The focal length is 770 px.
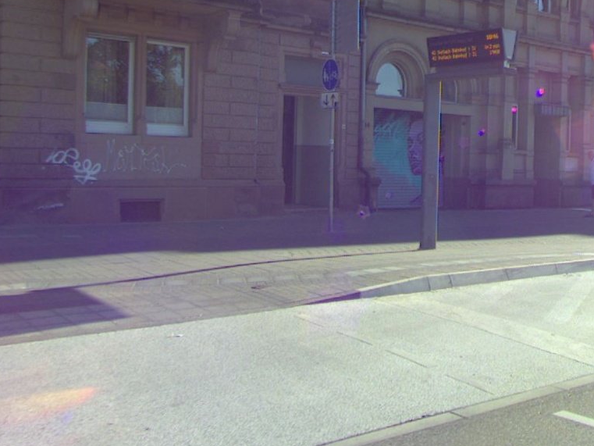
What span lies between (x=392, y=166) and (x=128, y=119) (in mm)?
7532

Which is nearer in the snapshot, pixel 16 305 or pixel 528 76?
pixel 16 305

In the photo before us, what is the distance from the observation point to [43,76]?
14.6 meters

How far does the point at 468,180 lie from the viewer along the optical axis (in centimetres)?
2088

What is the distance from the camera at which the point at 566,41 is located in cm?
2206

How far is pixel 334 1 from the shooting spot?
1448 cm

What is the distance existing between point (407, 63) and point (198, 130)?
634 cm

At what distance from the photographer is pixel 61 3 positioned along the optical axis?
14.6m

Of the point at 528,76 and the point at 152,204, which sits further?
the point at 528,76

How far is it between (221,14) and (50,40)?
3.15 m

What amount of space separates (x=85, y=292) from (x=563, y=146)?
1766 centimetres

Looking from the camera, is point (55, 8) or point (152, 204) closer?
point (55, 8)

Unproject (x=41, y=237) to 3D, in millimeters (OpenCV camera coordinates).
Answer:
(-3897, 185, 12807)

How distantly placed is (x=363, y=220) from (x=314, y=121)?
3893mm

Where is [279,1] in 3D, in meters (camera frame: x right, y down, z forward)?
(-0.39, -4.75, 17.29)

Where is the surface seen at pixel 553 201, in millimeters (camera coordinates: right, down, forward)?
(7834, -601, 22853)

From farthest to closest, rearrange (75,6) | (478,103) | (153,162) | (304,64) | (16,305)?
(478,103) → (304,64) → (153,162) → (75,6) → (16,305)

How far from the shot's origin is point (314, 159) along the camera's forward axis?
19542mm

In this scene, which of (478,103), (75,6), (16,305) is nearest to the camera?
(16,305)

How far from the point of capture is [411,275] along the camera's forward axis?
347 inches

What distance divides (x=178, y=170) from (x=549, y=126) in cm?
1226

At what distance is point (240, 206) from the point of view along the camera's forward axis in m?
16.8

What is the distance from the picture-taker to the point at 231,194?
16.7 m
